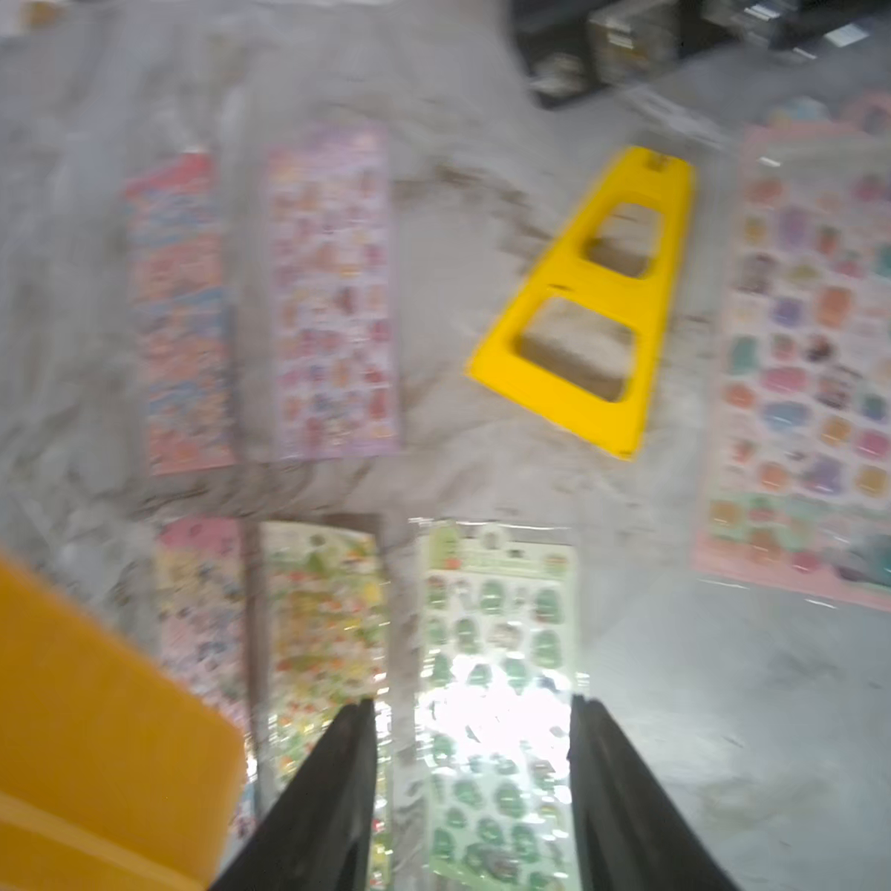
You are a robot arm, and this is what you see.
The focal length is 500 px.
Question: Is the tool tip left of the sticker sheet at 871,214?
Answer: yes

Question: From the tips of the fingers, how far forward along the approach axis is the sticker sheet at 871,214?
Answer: roughly 16.4 cm

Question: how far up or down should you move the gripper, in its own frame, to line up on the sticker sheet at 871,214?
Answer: up: 7.5 cm

